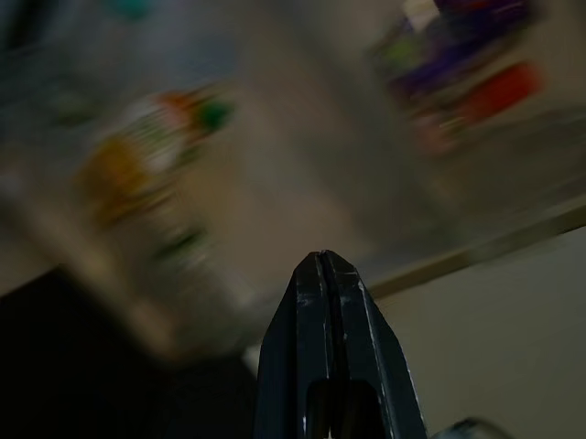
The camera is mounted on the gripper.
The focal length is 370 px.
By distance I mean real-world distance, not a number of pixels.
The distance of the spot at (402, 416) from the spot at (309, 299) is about 3.0 cm.
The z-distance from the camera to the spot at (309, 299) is 8.4 cm.
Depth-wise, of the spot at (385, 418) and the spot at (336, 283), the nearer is the spot at (385, 418).
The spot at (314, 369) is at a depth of 7.0 cm.
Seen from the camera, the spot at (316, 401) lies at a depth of 6.8 cm.
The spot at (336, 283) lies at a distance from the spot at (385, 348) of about 2.0 cm.
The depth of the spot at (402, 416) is 6.4 cm.
